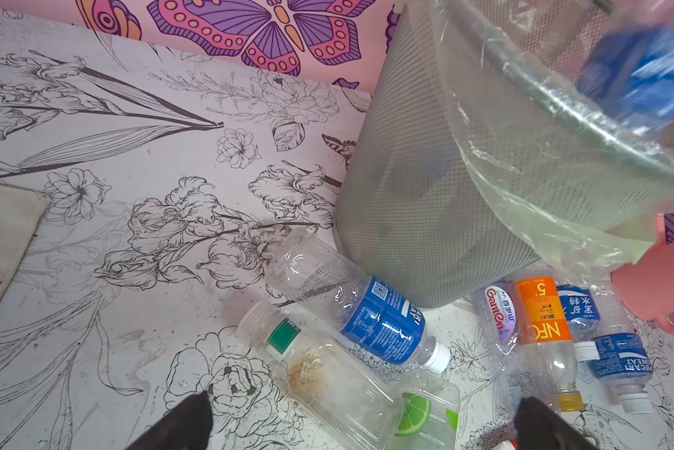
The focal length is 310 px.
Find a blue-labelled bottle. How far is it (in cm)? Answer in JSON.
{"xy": [309, 272], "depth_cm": 34.9}
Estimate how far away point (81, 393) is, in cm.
25.3
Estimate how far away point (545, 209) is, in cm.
19.1
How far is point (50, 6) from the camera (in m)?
0.417
